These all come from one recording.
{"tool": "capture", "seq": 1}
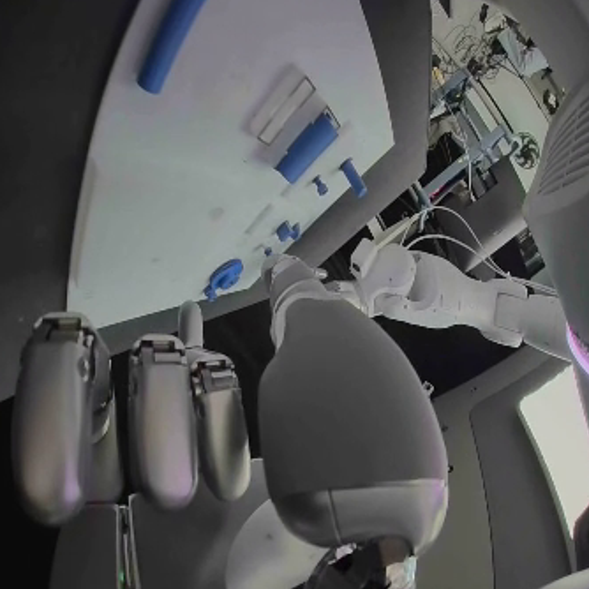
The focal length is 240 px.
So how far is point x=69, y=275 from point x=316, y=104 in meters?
0.246 meters
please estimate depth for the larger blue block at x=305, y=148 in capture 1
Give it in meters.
0.201 meters
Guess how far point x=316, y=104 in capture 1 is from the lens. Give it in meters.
0.178 meters
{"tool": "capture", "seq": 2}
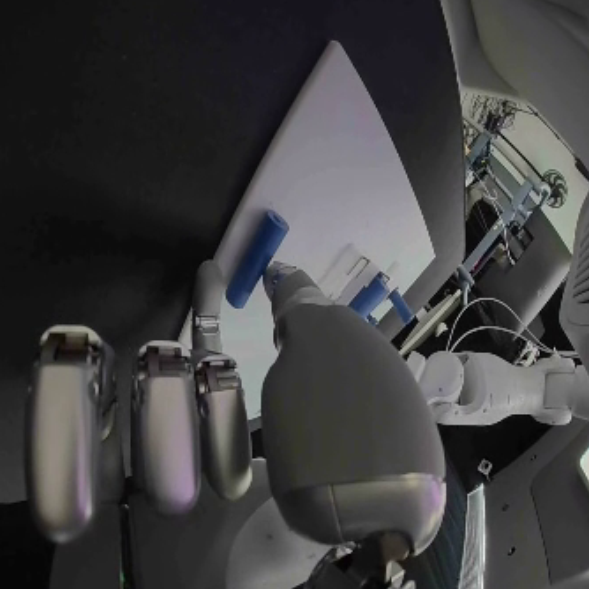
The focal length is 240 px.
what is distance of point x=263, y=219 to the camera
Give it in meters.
0.125 meters
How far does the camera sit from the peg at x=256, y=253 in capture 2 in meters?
0.128 meters
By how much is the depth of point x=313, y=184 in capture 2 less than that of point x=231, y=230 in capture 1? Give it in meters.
0.145 meters
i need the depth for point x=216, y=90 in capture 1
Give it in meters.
0.131 meters
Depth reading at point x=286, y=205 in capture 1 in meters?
0.322 meters
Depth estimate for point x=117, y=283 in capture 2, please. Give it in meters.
0.100 meters
